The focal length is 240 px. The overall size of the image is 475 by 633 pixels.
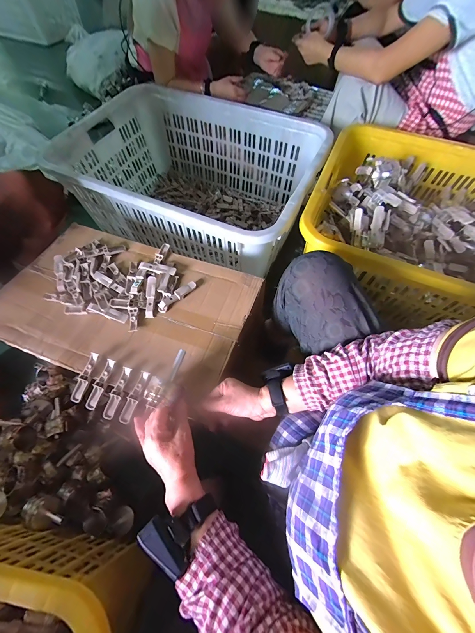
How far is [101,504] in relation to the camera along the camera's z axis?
0.617 meters

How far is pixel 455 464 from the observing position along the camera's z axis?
0.606 feet

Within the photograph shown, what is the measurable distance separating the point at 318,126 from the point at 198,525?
1043 mm

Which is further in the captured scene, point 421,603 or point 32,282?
point 32,282

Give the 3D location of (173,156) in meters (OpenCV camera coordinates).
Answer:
(-0.293, -0.734, 1.120)

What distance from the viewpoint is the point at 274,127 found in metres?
0.843

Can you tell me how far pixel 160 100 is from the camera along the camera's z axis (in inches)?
36.75

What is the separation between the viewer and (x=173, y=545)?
31.2 centimetres

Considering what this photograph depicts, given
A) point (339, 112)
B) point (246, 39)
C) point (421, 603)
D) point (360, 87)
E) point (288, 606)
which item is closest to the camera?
point (421, 603)

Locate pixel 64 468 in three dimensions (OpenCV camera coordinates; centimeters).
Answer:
(-47.3, 41.7, 67.0)

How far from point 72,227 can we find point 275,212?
761 mm

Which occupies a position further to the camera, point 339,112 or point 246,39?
point 246,39

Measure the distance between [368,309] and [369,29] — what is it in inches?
40.85

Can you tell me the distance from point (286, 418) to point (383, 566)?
0.830ft

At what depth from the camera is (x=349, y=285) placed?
418 mm

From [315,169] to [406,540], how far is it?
0.767m

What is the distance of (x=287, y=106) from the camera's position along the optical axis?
1.058 m

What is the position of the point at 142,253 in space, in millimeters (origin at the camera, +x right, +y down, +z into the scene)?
(-256, -168, 659)

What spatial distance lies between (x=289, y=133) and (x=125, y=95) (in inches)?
24.37

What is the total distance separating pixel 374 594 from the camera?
0.176m

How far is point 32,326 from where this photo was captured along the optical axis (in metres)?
0.569

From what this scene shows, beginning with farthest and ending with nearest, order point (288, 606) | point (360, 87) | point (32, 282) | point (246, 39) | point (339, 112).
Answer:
point (246, 39) → point (339, 112) → point (360, 87) → point (32, 282) → point (288, 606)

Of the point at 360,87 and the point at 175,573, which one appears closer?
the point at 175,573
